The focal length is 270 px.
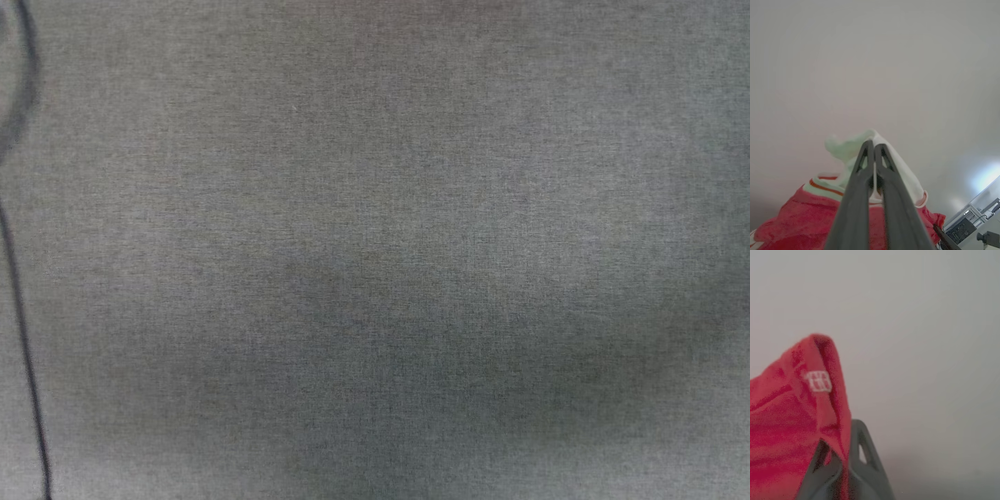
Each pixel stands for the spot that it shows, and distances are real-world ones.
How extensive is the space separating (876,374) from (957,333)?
0.09m

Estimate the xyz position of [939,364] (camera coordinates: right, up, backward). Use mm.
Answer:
(66, 11, -294)

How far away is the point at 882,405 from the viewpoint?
321mm

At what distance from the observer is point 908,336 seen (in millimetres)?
272

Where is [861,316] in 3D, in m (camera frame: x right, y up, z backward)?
(-0.013, 0.056, -0.261)

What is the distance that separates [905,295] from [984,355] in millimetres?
107

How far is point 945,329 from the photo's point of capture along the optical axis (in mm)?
273

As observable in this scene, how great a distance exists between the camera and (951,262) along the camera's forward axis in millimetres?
253

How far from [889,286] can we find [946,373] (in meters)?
0.11

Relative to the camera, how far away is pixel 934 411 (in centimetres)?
33.2

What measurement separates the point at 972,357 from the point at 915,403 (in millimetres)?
79

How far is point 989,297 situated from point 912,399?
0.424 feet

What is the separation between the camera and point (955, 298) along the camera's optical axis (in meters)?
0.26

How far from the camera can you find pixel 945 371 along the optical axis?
300 mm

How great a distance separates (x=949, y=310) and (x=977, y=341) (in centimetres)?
4.7

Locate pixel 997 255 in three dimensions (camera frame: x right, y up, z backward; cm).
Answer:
(10.7, 10.6, -25.4)

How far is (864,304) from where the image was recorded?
0.842 feet

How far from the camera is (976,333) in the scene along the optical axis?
278 mm
